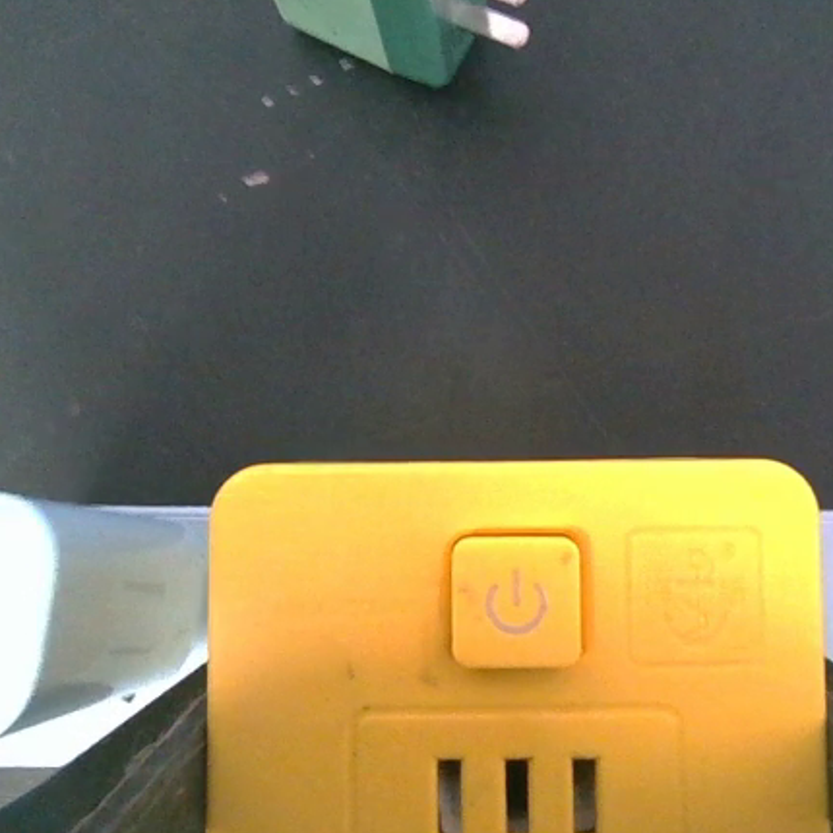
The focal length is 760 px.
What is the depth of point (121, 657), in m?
0.099
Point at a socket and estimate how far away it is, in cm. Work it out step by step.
Pixel: (522, 601)
Edges: (210, 670), (822, 670)
Apparent size = 822 − 210 = 612 px
True size ≈ 5.8 cm
Depth = focal length × true size / apparent size = 760 × 5.8 / 612 = 7.2 cm
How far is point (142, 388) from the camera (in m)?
0.170
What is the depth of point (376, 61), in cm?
17.7
